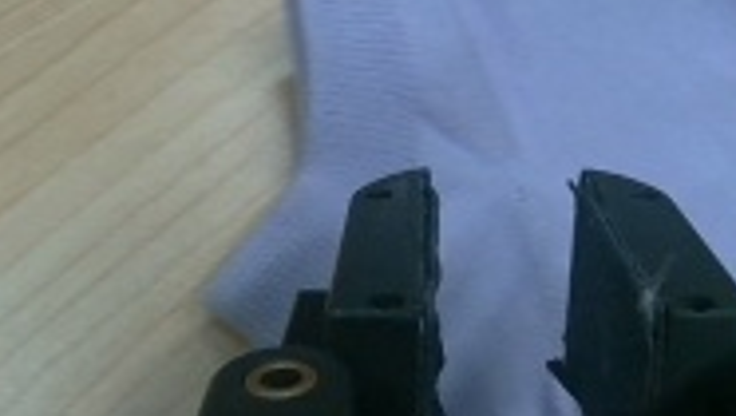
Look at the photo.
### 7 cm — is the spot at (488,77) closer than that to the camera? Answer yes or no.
No.

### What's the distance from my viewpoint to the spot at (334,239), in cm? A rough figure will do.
The spot at (334,239) sits about 12 cm away.

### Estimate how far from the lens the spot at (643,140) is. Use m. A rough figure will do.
About 0.15 m.

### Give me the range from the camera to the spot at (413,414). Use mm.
Around 72 mm.

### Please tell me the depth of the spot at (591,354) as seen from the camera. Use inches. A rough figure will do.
The spot at (591,354) sits about 3 in away.

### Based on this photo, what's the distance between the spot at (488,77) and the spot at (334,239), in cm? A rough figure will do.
Around 5 cm, point to point.

